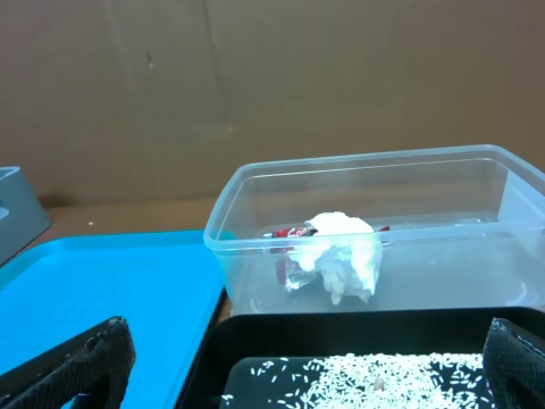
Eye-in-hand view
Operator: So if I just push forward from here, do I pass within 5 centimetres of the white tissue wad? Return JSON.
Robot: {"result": false}
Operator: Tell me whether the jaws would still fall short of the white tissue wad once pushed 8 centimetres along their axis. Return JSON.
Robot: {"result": true}
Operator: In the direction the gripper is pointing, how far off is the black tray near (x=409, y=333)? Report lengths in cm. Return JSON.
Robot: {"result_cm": 15.7}
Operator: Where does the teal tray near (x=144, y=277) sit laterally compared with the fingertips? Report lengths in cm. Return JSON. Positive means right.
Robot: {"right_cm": -19.8}
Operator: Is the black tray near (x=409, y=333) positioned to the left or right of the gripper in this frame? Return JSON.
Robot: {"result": "right"}
